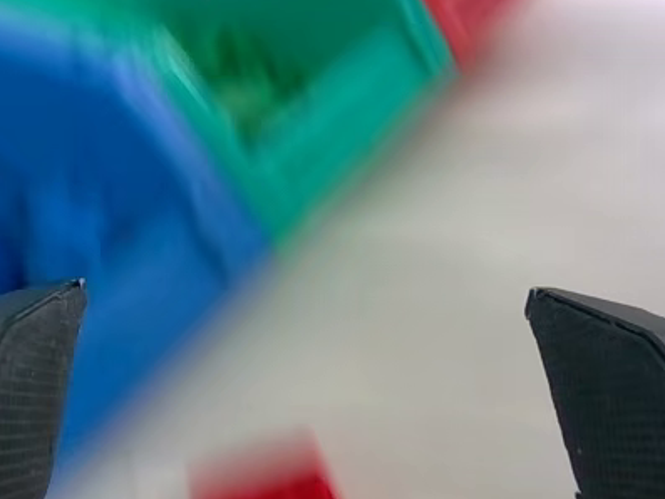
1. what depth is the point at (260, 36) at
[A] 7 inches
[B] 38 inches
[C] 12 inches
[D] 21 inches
C
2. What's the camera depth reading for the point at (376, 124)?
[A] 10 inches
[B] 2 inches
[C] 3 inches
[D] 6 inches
A
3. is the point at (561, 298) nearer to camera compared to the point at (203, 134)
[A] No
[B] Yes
B
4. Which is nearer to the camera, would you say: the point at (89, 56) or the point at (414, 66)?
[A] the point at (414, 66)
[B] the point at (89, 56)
B
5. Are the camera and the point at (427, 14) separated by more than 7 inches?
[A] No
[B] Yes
B
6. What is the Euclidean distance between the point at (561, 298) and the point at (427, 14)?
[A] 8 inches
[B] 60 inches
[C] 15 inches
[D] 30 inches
A
